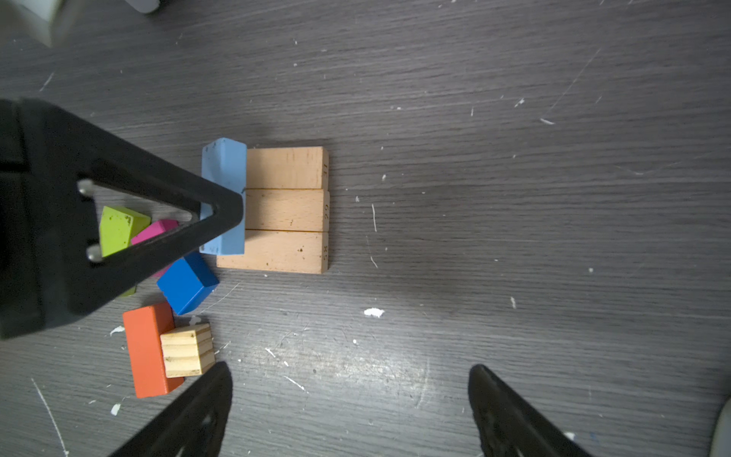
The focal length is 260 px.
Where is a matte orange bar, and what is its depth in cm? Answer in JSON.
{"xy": [148, 350], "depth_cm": 18.3}
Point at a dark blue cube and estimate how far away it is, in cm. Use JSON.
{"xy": [186, 283], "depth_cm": 17.7}
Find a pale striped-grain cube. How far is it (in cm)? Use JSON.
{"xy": [186, 350], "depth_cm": 18.0}
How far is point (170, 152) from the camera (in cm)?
20.2
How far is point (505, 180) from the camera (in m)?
0.146
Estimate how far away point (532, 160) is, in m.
0.143
